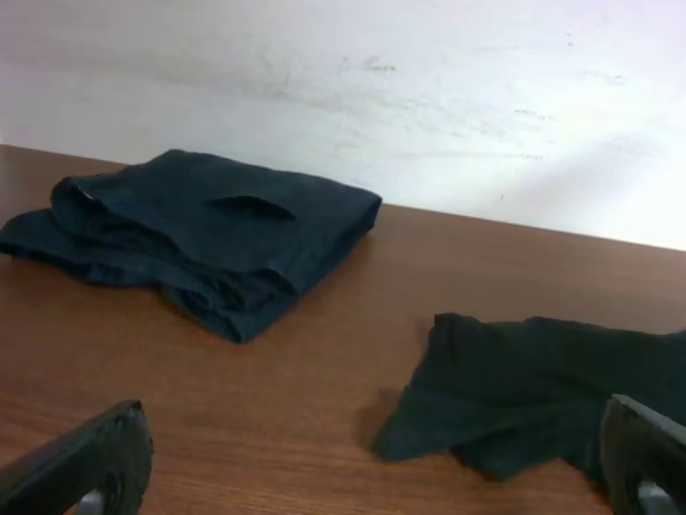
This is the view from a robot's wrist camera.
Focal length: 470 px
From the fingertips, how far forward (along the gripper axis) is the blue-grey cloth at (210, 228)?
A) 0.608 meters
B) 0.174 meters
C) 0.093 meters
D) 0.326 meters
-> D
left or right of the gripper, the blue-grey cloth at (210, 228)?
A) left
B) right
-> A
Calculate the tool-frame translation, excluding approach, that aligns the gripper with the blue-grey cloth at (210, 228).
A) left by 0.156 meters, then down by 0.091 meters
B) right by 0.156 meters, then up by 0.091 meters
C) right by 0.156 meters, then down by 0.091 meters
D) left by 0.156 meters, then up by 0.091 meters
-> A
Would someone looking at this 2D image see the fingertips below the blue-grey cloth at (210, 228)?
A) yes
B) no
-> A
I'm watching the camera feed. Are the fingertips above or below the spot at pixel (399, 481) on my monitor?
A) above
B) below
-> A
